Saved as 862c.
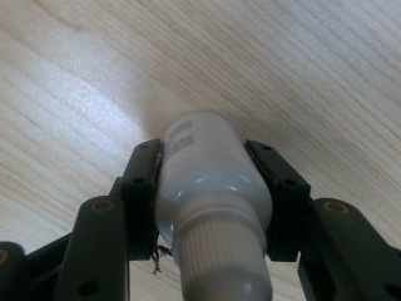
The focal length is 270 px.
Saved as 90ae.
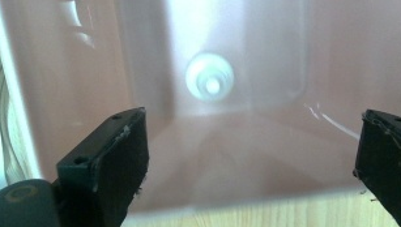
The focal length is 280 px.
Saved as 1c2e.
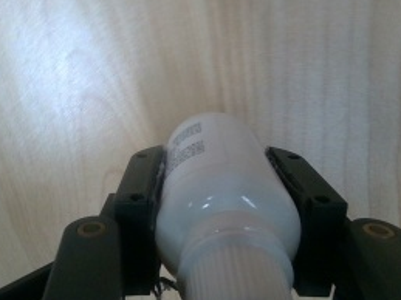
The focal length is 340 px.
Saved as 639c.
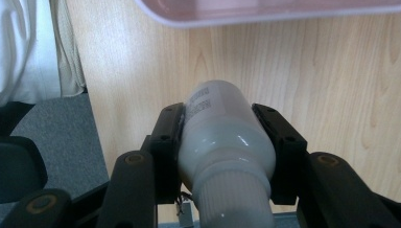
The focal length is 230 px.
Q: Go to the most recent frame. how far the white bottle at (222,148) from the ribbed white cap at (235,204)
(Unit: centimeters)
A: 2 cm.
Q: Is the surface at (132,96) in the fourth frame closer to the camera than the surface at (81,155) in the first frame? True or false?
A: False.
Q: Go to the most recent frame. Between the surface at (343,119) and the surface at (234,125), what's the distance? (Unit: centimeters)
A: 28 cm.
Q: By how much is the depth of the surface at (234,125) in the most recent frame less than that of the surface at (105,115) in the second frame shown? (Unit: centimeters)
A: 16 cm.
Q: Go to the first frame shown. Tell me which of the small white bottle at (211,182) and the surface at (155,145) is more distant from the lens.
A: The surface at (155,145).
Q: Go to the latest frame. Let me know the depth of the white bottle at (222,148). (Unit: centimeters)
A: 7 cm.
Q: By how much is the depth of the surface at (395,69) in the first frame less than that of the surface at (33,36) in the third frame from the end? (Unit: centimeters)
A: 11 cm.
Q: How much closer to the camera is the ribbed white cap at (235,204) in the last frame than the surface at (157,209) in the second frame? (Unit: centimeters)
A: 20 cm.
